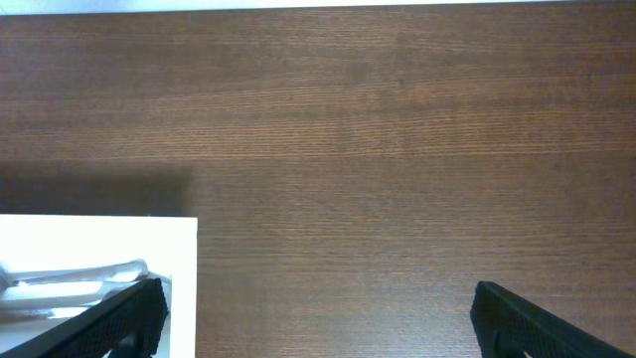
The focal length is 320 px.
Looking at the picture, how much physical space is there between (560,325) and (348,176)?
0.235 m

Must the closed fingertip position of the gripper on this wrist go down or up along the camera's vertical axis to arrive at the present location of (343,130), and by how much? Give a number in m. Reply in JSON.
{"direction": "up", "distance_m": 0.079}

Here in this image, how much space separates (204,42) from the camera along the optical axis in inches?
12.45

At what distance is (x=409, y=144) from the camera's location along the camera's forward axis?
0.300m

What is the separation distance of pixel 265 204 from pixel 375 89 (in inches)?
5.86

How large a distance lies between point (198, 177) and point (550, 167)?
32.6cm

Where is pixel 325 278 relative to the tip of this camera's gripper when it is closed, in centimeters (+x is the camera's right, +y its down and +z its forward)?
(0.9, 5.5, 19.2)

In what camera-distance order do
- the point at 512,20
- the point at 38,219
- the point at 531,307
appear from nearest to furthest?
the point at 531,307, the point at 38,219, the point at 512,20

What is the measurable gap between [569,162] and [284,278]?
282 mm

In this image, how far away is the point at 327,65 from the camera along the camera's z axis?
310mm

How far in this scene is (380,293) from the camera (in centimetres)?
28.5

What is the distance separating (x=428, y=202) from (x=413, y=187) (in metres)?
0.019

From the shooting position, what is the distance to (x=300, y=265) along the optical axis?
289 mm

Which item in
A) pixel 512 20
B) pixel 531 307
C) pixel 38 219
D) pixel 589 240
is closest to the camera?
pixel 531 307

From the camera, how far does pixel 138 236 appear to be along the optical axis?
247 mm

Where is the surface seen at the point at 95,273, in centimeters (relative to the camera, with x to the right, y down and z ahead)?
(-20.0, 8.8, 29.1)

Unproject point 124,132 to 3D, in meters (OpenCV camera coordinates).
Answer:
(-0.183, -0.043, 0.308)

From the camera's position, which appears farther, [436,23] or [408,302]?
[436,23]

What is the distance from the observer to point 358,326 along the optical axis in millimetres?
282

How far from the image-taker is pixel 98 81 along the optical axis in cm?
31.5

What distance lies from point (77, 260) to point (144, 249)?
0.215ft

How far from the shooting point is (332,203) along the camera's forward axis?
0.968ft

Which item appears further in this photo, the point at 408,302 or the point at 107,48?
the point at 107,48

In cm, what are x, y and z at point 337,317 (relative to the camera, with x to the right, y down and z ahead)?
(2.0, 12.3, 28.3)

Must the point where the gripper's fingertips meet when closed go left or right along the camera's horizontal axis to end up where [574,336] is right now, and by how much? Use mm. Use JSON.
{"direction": "right", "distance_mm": 51}

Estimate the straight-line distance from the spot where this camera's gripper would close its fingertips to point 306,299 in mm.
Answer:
205

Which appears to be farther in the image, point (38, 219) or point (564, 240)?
point (564, 240)
